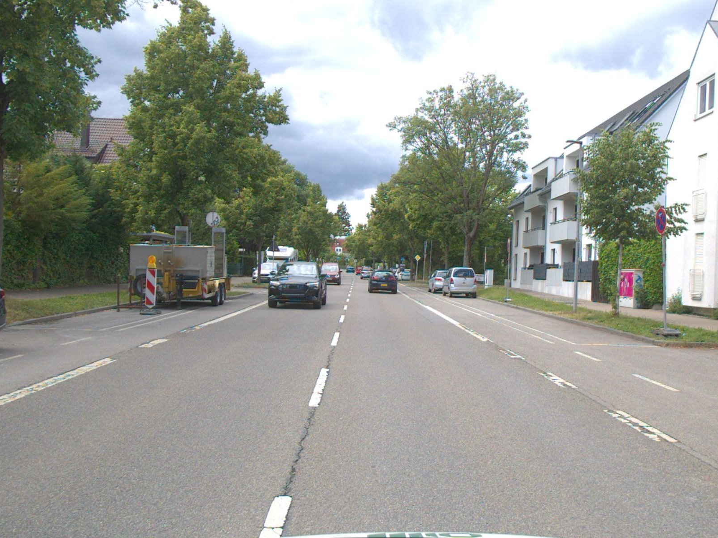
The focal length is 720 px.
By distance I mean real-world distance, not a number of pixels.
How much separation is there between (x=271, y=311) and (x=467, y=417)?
1789cm

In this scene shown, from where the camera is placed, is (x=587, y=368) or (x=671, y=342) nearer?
(x=587, y=368)

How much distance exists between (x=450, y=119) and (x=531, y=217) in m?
12.5

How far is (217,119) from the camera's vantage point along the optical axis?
1286 inches

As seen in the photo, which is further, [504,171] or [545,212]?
[545,212]

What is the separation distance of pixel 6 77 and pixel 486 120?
125 ft

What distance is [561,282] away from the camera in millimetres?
45784

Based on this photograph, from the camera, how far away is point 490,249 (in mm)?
69331

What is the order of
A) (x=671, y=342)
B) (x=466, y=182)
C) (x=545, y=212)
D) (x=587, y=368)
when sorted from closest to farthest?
(x=587, y=368) < (x=671, y=342) < (x=545, y=212) < (x=466, y=182)

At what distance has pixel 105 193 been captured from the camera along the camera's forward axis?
109 feet

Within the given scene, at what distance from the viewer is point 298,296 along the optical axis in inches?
1054

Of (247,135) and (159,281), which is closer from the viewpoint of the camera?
(159,281)

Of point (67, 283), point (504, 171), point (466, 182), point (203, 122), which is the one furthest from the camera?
point (466, 182)

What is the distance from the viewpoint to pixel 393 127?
181 ft

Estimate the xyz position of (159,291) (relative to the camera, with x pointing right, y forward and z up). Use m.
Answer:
(-6.15, 22.63, -0.65)

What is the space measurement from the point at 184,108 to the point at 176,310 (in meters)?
11.4

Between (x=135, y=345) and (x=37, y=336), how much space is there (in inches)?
106

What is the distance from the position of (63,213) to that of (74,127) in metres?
7.46

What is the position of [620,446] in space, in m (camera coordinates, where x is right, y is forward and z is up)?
(2.37, 6.49, -1.54)

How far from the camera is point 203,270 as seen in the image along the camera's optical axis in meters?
24.2

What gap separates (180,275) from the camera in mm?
23872

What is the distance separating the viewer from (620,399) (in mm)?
8945

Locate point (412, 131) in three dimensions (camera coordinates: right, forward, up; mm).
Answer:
(3822, 51802, 9394)
